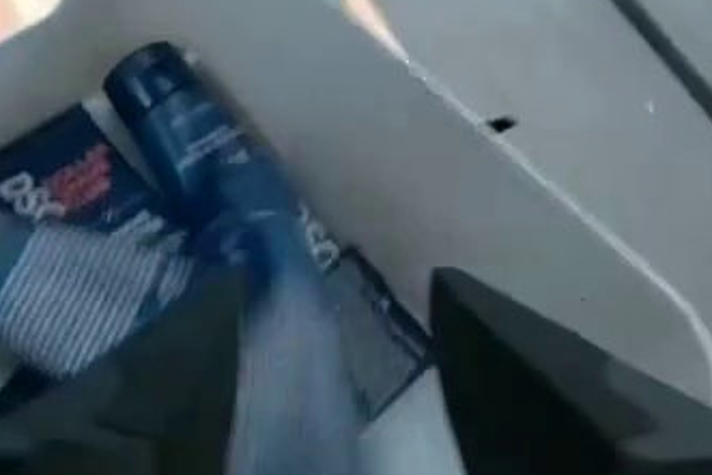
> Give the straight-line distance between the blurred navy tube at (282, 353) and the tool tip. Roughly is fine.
Close to 8 centimetres.
